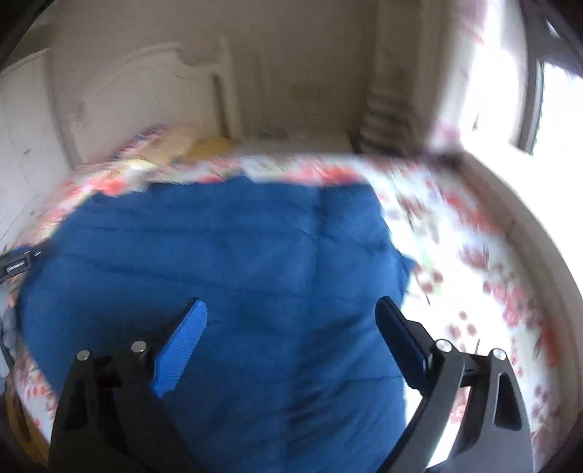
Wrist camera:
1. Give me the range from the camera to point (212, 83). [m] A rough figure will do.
Roughly 0.87 metres.
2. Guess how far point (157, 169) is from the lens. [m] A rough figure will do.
Roughly 0.47 metres.
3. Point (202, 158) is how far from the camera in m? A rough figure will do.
Roughly 0.88 metres.
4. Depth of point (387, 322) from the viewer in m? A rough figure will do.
Roughly 0.09 metres.
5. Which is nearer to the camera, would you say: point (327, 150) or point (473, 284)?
Point (473, 284).
